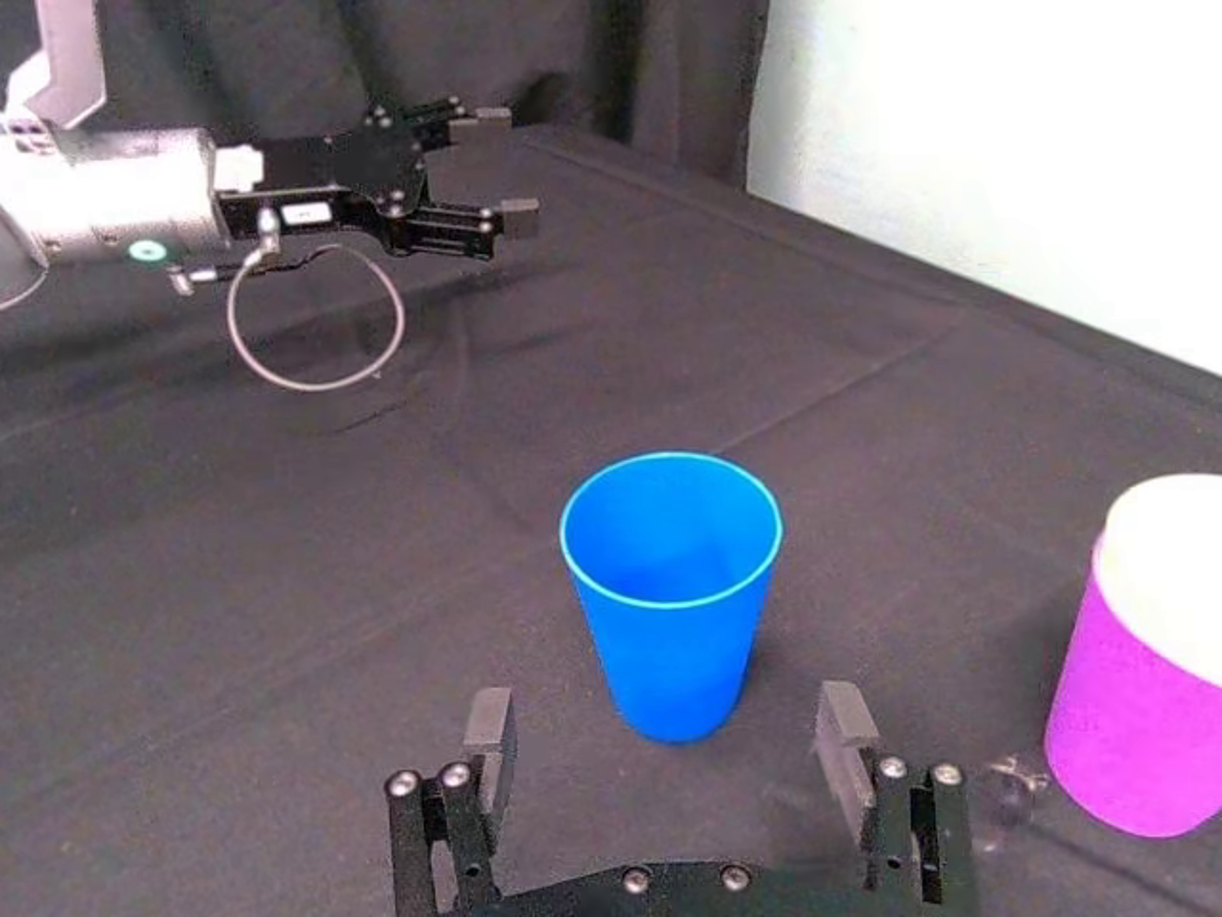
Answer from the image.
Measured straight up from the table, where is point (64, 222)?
about 0.125 m
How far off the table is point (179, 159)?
about 0.140 m
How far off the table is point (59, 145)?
about 0.154 m
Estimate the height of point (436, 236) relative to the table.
about 0.094 m
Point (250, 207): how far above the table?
about 0.116 m
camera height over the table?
about 0.234 m
